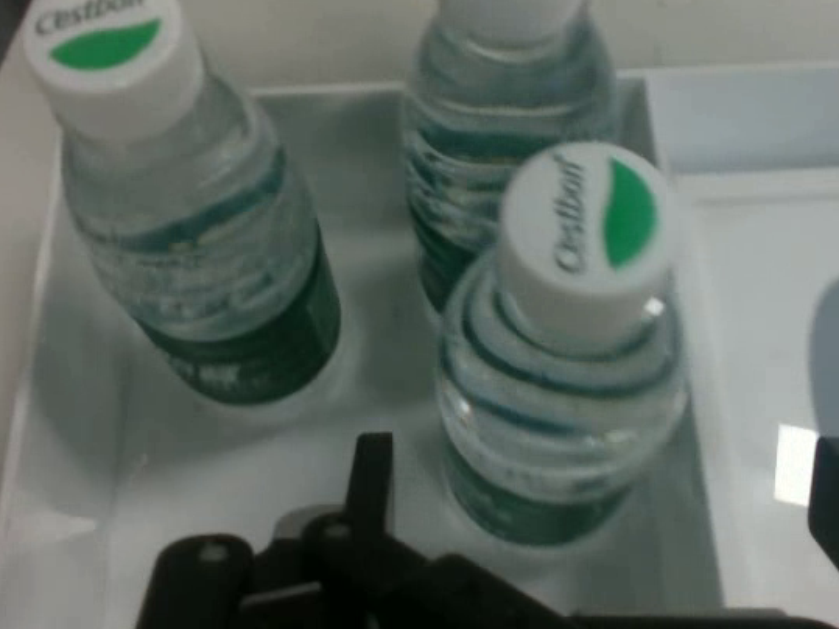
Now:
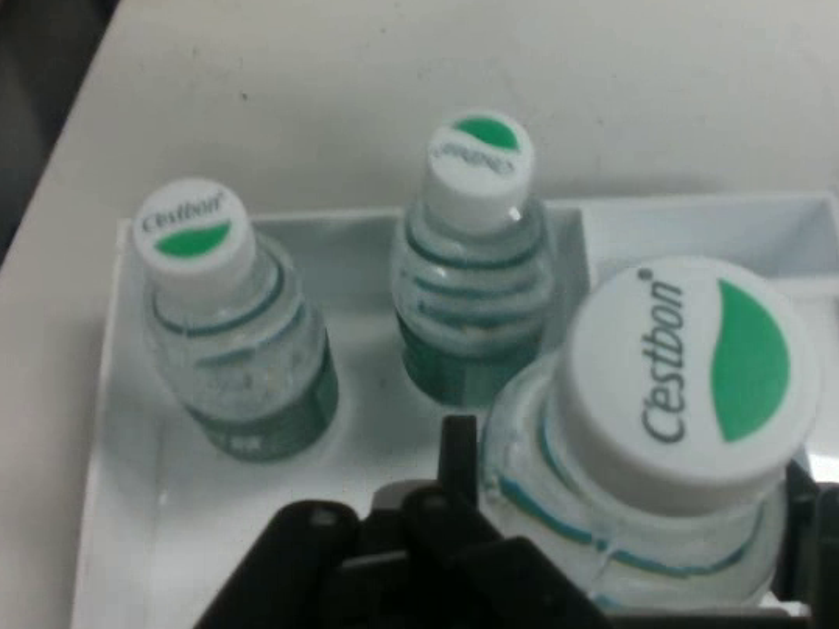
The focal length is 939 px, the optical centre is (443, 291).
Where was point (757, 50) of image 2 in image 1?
out of view
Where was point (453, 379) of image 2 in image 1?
hidden
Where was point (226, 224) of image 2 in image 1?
[153, 25]
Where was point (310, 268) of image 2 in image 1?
[306, 171]
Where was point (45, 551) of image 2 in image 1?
out of view
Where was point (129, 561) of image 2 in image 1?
[78, 525]
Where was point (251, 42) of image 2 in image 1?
out of view
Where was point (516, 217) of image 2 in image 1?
[570, 28]
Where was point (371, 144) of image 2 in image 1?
[381, 35]
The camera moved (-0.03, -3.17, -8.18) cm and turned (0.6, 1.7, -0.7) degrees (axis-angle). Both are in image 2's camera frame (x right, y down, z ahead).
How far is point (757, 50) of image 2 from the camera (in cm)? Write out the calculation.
In image 1: out of view, so can't triangulate
Depth by eye ~ 53.1 cm
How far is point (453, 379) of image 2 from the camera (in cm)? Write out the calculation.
In image 1: hidden, so can't triangulate
Depth by eye ~ 36.7 cm
